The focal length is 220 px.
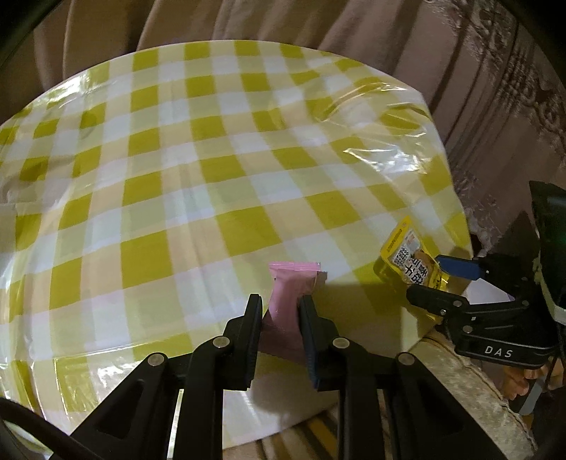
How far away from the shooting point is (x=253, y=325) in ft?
0.305

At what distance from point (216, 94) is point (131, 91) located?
6.98 inches

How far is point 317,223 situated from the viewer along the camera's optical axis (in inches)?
9.65

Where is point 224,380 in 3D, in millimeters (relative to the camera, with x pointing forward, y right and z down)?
(65, -20, 50)

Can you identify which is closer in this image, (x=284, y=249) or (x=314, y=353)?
(x=314, y=353)

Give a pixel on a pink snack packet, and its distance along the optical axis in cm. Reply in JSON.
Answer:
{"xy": [292, 288], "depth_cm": 12.2}

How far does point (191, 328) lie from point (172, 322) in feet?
0.059

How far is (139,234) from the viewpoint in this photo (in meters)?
0.198

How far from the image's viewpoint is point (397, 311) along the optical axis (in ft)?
0.649

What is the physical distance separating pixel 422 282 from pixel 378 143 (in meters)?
0.271

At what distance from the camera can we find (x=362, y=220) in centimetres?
26.1

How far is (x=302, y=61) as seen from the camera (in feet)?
1.250

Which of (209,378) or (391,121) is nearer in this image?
(209,378)

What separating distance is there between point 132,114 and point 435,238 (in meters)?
0.554

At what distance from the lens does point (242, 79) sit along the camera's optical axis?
1.130 ft

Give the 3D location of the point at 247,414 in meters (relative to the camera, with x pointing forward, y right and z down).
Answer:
(0.129, -0.025, 0.133)

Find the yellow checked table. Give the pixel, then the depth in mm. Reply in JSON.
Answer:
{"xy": [212, 177], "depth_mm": 262}

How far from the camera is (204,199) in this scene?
239 millimetres

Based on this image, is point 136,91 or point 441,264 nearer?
point 441,264
